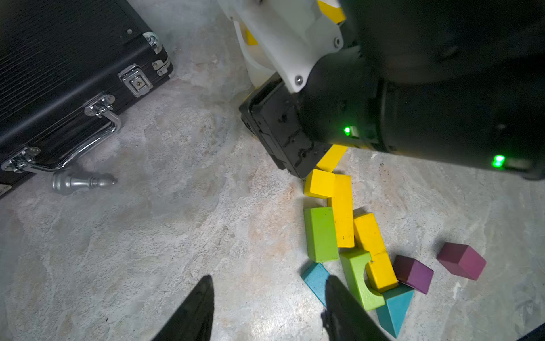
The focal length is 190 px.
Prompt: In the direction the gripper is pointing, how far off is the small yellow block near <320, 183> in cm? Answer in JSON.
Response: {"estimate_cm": 15.1}

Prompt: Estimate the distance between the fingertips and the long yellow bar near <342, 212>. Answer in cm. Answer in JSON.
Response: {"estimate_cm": 18.8}

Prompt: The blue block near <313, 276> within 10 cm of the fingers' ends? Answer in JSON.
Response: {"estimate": false}

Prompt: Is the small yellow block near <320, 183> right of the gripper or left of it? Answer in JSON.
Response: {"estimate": "right"}

